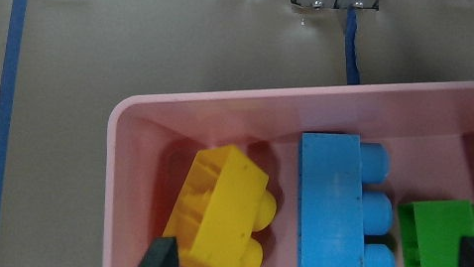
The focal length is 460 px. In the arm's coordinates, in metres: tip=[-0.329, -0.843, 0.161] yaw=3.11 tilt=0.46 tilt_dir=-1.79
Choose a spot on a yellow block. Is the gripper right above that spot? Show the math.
Yellow block: at (225, 204)
Spot straight below the gripper: (288, 243)
Error right in the picture: about -0.040 m
Error up in the picture: about 0.022 m
Picture right, in the arm's axes = (cos(yaw), sin(yaw)) = (cos(3.11), sin(3.11)) = (-1.000, 0.032)
Picture up, in the arm's axes = (-sin(yaw), cos(yaw)) = (-0.032, -1.000)
Move = error right * picture right + error up * picture up = -0.040 * (-1.000, 0.032) + 0.022 * (-0.032, -1.000) = (0.039, -0.023) m
New position = tip + move = (-0.329, -0.843) + (0.039, -0.023) = (-0.290, -0.866) m
Distance to move = sqrt(0.039^2 + (-0.023)^2) = 0.045 m
Lined up (within 0.02 m)? 0.045 >= 0.02, so no
